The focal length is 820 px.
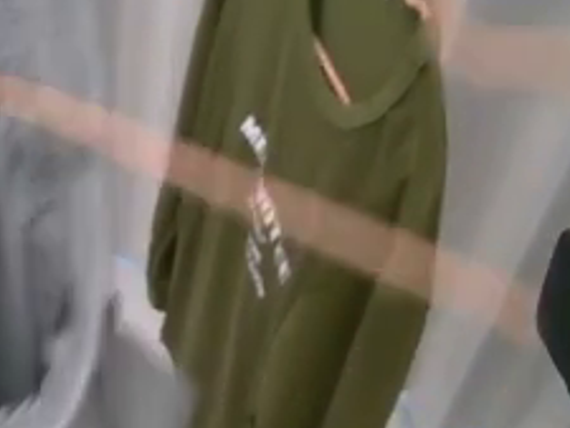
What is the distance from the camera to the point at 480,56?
1127 mm

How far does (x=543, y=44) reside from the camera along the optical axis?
3.532 feet

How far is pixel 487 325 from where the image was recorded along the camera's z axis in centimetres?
135.3

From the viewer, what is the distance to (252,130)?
0.623 metres

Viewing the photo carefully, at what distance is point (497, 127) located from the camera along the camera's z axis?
45.97 inches

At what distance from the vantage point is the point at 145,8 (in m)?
1.319

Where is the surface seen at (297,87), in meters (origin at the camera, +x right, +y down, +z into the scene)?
(0.006, -0.079, 0.535)

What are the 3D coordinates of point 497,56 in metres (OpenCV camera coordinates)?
(0.269, -0.199, 1.116)

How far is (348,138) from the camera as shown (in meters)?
0.461

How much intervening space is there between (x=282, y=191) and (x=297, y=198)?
0.029 metres

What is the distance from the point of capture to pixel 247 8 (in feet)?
2.047

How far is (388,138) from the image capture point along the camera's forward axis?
417 millimetres

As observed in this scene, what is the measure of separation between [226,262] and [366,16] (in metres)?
0.282

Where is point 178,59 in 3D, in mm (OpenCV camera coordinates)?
(-175, -247, 1335)

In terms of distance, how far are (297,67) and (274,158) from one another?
0.233ft
